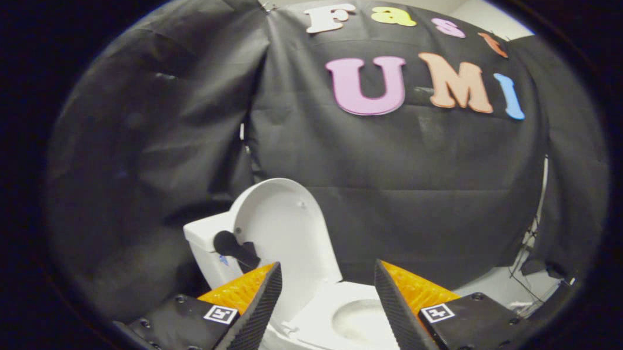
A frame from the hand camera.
Of the tank at (205, 248) and the spot at (402, 156), which is a longer way from the camera?
Answer:
The spot at (402, 156)
The spot at (240, 258) vs the spot at (235, 126): is the first one farther from the camera? (Y/N)
Answer:
N
how far away is the spot at (448, 280) from the camera in this shot
Answer:
60.2 cm
Estimate how far from the lens the spot at (414, 194) is.
Answer:
63.9 cm
